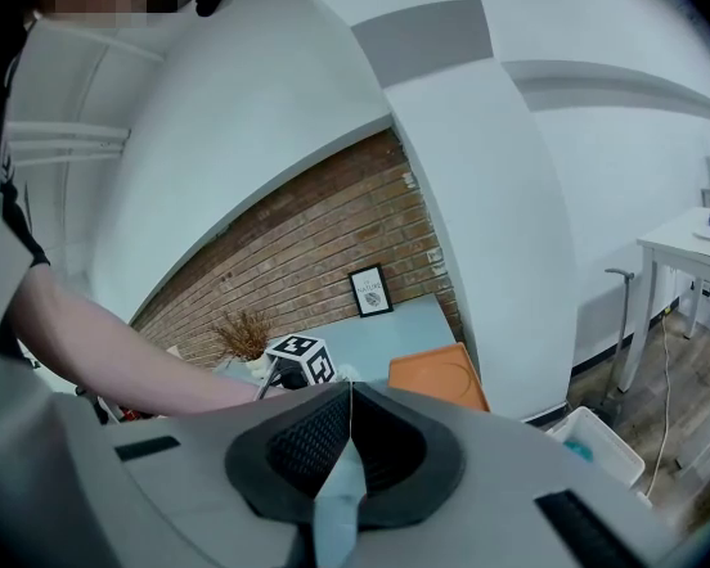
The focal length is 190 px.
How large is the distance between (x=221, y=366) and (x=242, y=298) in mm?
406

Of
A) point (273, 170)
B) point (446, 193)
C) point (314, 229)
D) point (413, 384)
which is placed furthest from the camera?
point (314, 229)

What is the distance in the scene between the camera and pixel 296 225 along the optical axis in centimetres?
84.4

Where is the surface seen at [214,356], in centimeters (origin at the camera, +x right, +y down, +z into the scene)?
(-111.5, 57.0, 128.9)

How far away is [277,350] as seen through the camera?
10.28 inches

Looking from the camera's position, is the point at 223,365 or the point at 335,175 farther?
the point at 223,365

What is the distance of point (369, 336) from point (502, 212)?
0.57 metres

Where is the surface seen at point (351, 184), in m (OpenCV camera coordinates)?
(-0.013, -0.406, 0.742)

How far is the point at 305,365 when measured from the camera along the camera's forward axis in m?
0.24

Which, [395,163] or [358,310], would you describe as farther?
[358,310]

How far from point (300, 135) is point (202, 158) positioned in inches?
21.89

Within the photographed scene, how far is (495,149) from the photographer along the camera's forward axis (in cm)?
42.2

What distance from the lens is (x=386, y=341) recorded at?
582mm

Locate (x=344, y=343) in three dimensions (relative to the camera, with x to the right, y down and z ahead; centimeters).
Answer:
(-3.9, 21.5, 67.7)

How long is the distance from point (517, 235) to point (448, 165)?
0.965ft

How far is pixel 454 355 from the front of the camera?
0.30 m

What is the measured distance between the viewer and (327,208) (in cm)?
79.3

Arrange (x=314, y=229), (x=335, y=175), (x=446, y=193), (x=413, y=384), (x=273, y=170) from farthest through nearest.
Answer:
1. (x=314, y=229)
2. (x=335, y=175)
3. (x=273, y=170)
4. (x=446, y=193)
5. (x=413, y=384)

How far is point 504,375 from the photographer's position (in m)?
0.60

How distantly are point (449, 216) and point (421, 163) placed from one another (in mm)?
175

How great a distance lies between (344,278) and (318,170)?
483 millimetres

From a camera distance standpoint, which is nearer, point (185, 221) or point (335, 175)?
point (335, 175)

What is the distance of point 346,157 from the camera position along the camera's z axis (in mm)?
713
